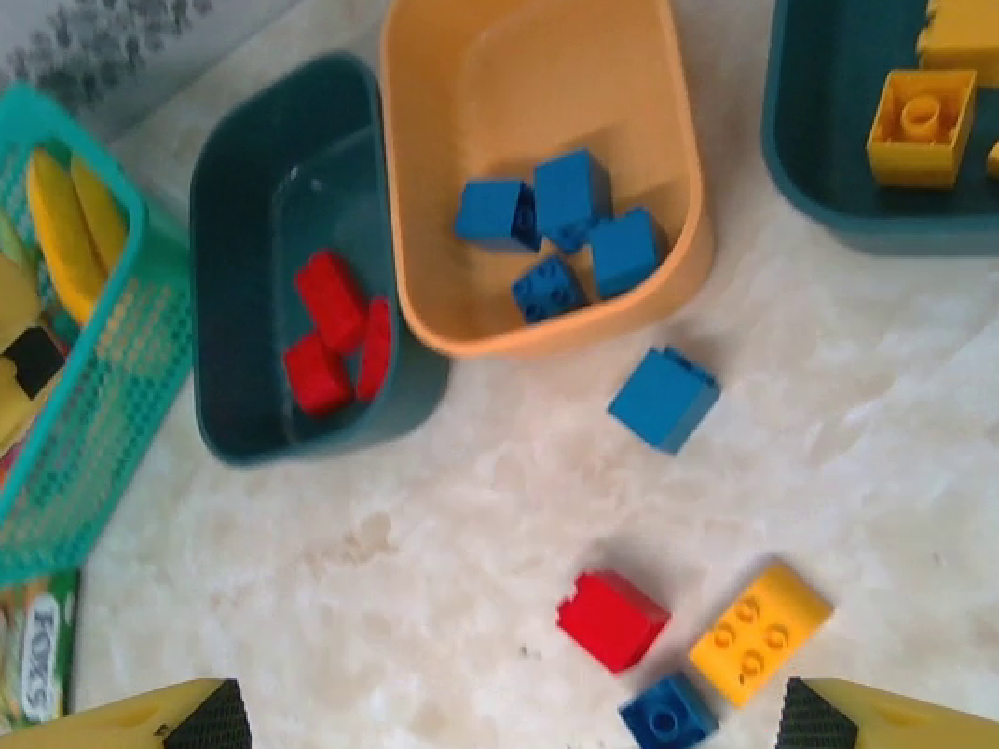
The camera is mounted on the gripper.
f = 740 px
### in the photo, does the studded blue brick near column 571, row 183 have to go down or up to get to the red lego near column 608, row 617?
Down.

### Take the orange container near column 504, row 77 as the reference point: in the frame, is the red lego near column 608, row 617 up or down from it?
Down.

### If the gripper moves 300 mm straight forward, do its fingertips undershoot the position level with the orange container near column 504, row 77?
Yes.

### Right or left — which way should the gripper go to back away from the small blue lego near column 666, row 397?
Left.

